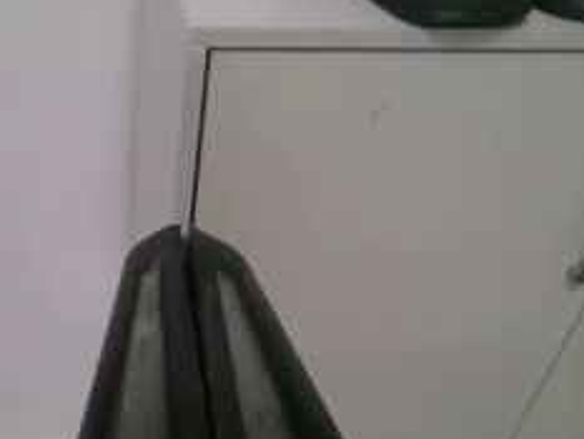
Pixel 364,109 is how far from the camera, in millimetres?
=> 364 millimetres.
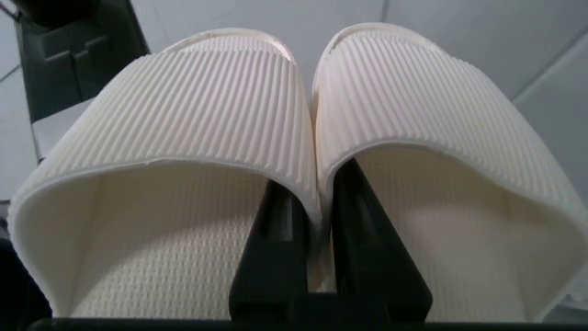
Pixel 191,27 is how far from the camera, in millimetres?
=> 798 millimetres.
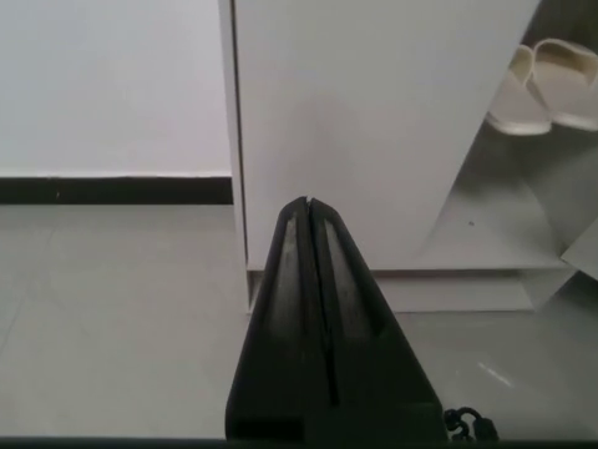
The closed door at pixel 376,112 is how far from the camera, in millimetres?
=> 346 millimetres.
